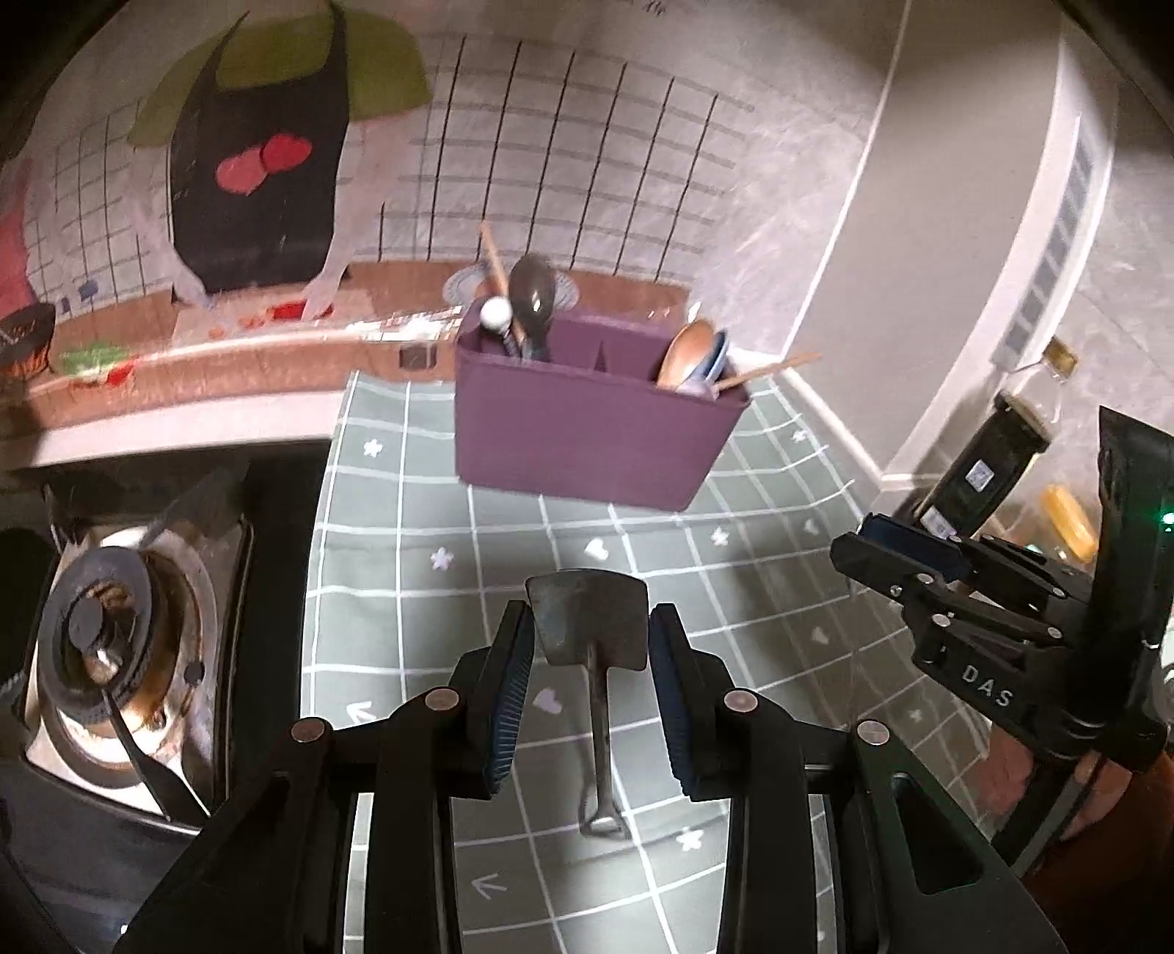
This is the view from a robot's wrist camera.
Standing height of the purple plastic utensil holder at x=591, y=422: 10.2 cm
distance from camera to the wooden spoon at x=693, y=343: 29.0 cm
